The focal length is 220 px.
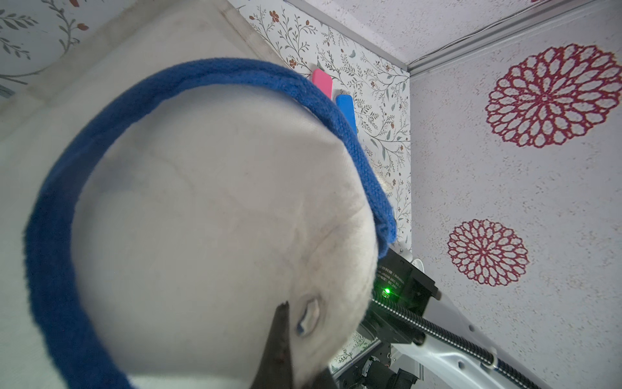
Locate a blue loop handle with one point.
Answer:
[202, 73]

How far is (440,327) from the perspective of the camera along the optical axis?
0.638ft

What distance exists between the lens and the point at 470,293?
62.2 cm

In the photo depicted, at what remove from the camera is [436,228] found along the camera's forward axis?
0.690m

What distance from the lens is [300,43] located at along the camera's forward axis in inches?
15.92

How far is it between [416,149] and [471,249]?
0.313m

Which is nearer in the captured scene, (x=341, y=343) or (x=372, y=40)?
(x=341, y=343)

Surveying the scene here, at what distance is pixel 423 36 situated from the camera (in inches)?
22.12

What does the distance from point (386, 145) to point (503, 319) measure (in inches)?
20.68

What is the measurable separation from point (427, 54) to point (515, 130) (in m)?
0.303

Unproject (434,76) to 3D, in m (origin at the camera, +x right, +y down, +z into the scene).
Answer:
(0.435, -0.344, 0.682)

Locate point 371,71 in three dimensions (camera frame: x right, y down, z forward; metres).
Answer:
(0.183, -0.279, 0.529)

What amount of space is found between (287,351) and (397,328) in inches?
7.03

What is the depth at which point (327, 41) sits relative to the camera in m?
0.444

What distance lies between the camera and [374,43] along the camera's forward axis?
564 mm

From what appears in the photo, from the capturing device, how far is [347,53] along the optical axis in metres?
0.479

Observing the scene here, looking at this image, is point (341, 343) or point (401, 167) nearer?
point (341, 343)
